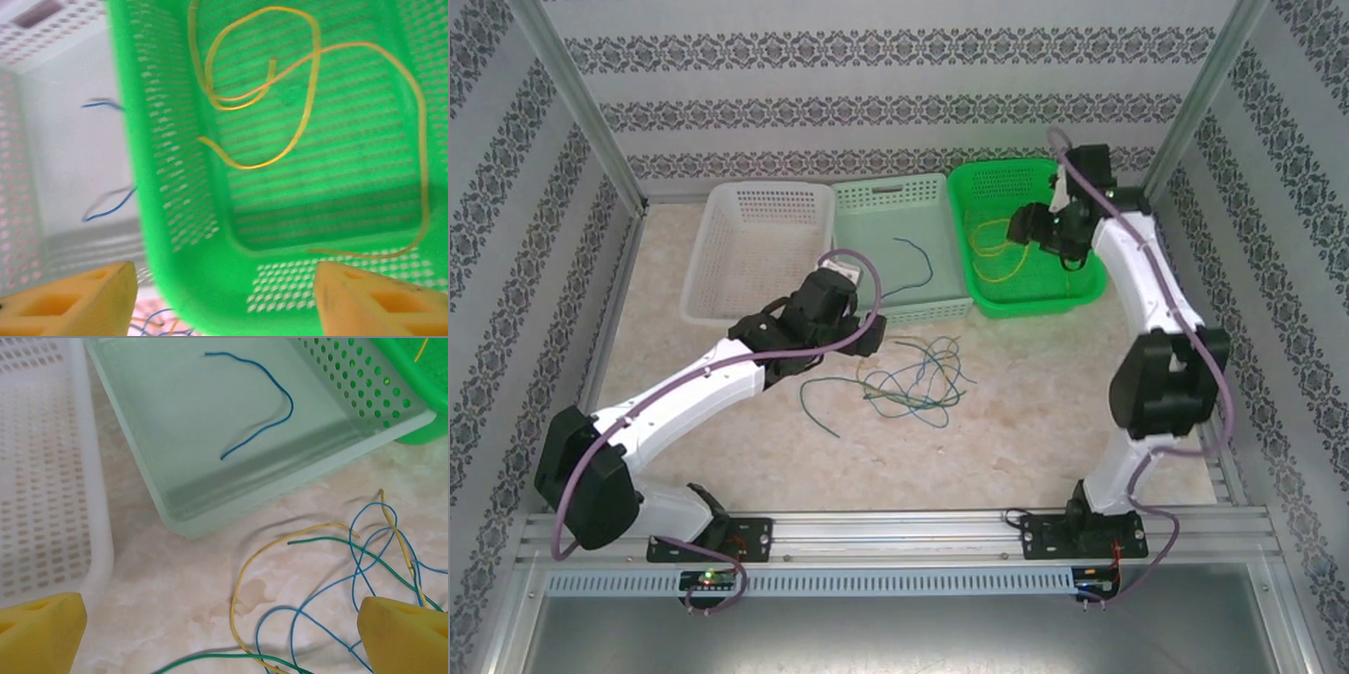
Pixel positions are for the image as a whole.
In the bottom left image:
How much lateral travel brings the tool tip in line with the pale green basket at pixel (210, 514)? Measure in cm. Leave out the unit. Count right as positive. -0.8
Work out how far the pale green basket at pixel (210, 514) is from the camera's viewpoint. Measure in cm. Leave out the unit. 20.1
